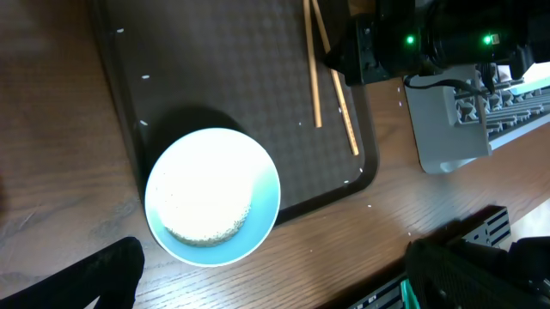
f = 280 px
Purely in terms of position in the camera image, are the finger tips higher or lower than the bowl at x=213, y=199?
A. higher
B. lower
B. lower
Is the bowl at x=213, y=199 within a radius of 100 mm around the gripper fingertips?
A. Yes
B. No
B. No
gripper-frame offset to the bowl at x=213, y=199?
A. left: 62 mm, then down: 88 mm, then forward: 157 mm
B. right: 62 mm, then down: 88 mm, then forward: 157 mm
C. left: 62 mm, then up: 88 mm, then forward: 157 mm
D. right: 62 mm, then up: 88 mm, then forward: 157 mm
A. left: 62 mm, then down: 88 mm, then forward: 157 mm
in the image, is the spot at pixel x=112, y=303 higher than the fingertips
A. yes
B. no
B. no
